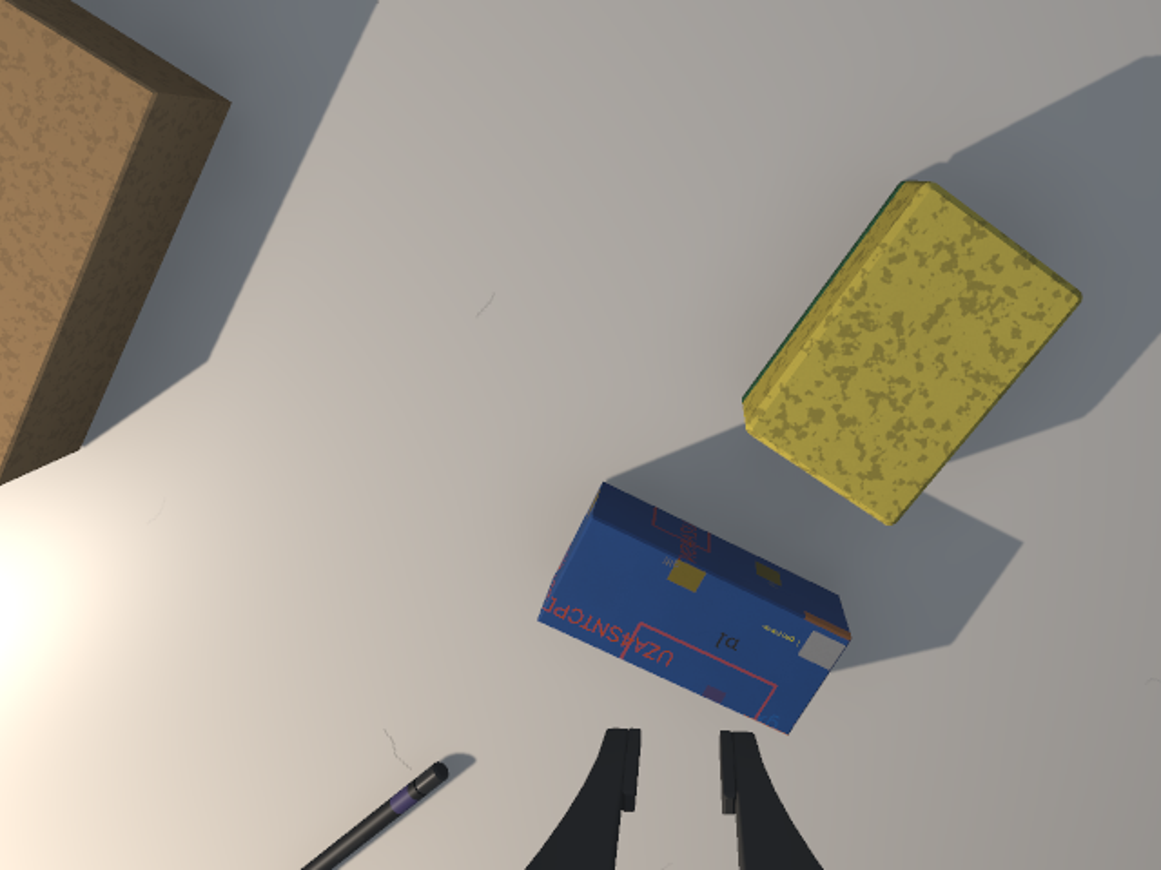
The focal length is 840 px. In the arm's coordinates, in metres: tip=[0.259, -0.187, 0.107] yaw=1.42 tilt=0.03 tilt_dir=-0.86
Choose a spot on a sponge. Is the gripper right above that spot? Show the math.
Sponge: pixel (906, 350)
Where the gripper would land: (693, 457)
Error right in the picture ≈ 0.061 m
Error up in the picture ≈ 0.047 m
Picture right, in the arm's axes = (cos(yaw), sin(yaw)) = (cos(1.42), sin(1.42)) = (0.150, 0.989)
Picture up, in the arm's axes = (-sin(yaw), cos(yaw)) = (-0.989, 0.150)
Move = error right × picture right + error up × picture up = 0.061 × (0.150, 0.989) + 0.047 × (-0.989, 0.150) = (-0.037, 0.067) m
New position = tip + move = (0.259, -0.187) + (-0.037, 0.067) = (0.222, -0.120) m
Length of the move = √((-0.037)² + 0.067²) = 0.077 m
Lined up (within 0.02 m)? 0.077 ≥ 0.02, so no
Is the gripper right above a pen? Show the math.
Pen: pixel (380, 818)
Where the gripper would land: (693, 457)
Error right in the picture ≈ -0.120 m
Error up in the picture ≈ -0.153 m
Picture right, in the arm's axes = (cos(yaw), sin(yaw)) = (cos(1.42), sin(1.42)) = (0.150, 0.989)
Picture up, in the arm's axes = (-sin(yaw), cos(yaw)) = (-0.989, 0.150)
Move = error right × picture right + error up × picture up = -0.120 × (0.150, 0.989) + (-0.153) × (-0.989, 0.150) = (0.133, -0.142) m
New position = tip + move = (0.259, -0.187) + (0.133, -0.142) = (0.392, -0.329) m
Length of the move = √(0.133² + (-0.142)²) = 0.195 m
Lined up (within 0.02 m)? 0.195 ≥ 0.02, so no
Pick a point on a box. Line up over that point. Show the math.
Box: pixel (695, 609)
Where the gripper would land: (693, 457)
Error right in the picture ≈ 0.002 m
Error up in the picture ≈ -0.041 m
Picture right, in the arm's axes = (cos(yaw), sin(yaw)) = (cos(1.42), sin(1.42)) = (0.150, 0.989)
Picture up, in the arm's axes = (-sin(yaw), cos(yaw)) = (-0.989, 0.150)
Move = error right × picture right + error up × picture up = 0.002 × (0.150, 0.989) + (-0.041) × (-0.989, 0.150) = (0.041, -0.004) m
New position = tip + move = (0.259, -0.187) + (0.041, -0.004) = (0.300, -0.191) m
Length of the move = √(0.041² + (-0.004)²) = 0.041 m
Lined up already (within 0.02 m)? 0.041 ≥ 0.02, so no
